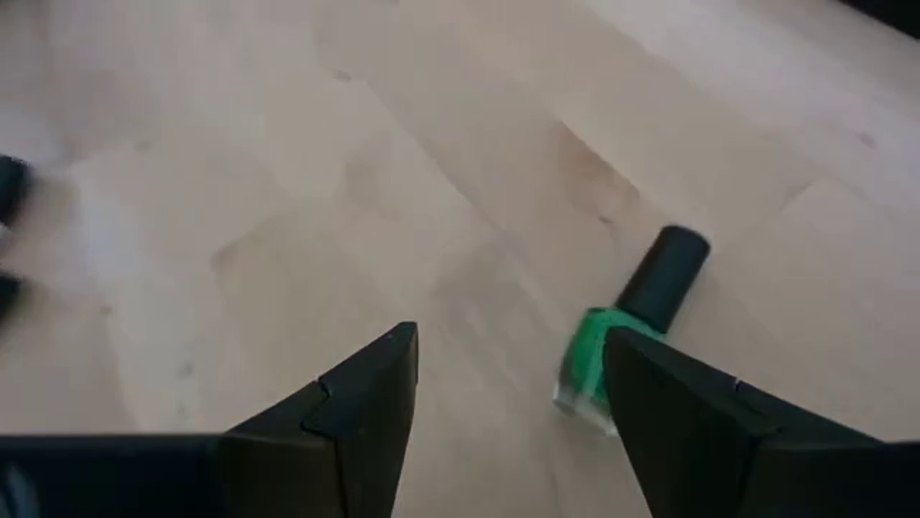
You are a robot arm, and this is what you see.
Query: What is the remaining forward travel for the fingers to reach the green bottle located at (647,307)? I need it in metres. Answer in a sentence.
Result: Depth-wise, along the approach, the green bottle located at (647,307) lies in front of the fingers by 0.023 metres.
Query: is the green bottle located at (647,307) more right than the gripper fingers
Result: yes
